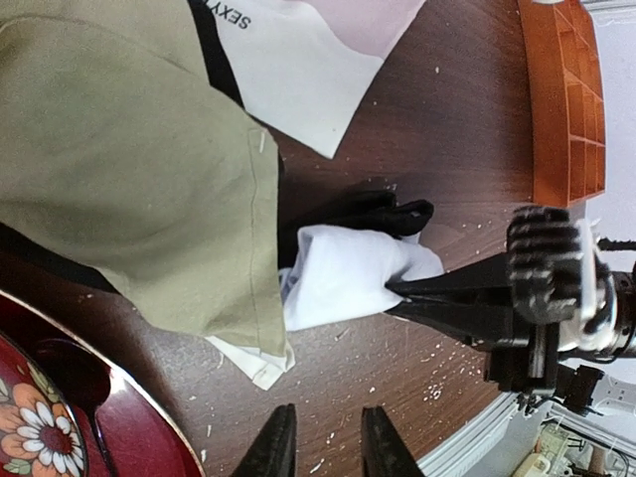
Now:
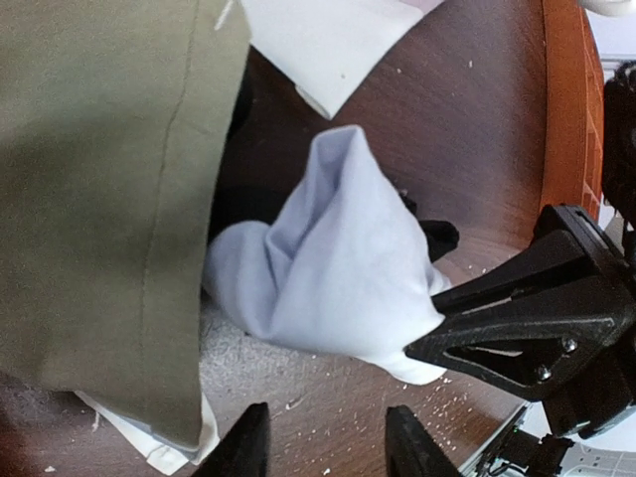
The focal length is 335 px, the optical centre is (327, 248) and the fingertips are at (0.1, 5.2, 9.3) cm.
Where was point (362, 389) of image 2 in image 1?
[388, 324]
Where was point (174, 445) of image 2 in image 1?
[272, 358]
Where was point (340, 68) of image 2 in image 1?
[331, 125]
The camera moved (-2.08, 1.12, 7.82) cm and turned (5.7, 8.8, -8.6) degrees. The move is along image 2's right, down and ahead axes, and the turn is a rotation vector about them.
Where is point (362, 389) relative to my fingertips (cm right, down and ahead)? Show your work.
Match in image 1: (388, 324)
Lens distortion: small
Corrected for the turn = (388, 324) rotated by (-5.7, -8.8, 8.6) degrees = (322, 363)
Shift in x = 322 - 362 = -40 px
Pixels from centre = 322 - 327 = -5 px
Depth = (focal length × move right - pixels from centre × move ahead) / shift = (335 × (-2.08) - (-5) × 7.82) / (-40) = (-696.8 - (-39.1)) / (-40) = -657.7 / (-40) = 16.4 cm
Right of the camera ≈ 1.8 cm
Down from the camera ≈ 7.3 cm
Offset = (right, down, depth) - fingertips = (1.8, 7.3, 16.4) - (0.1, 5.2, 9.3) = (1.7, 2.1, 7.1) cm
Between the fingers? no
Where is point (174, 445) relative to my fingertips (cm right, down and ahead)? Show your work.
Match in image 1: (272, 358)
Lens distortion: too large to triangulate
Estimated depth ≈ 7.7 cm
Right of the camera ≈ -4.3 cm
Down from the camera ≈ 5.6 cm
Offset = (right, down, depth) - fingertips = (-4.3, 5.6, 7.7) - (0.1, 5.2, 9.3) = (-4.4, 0.4, -1.6) cm
Between the fingers? maybe
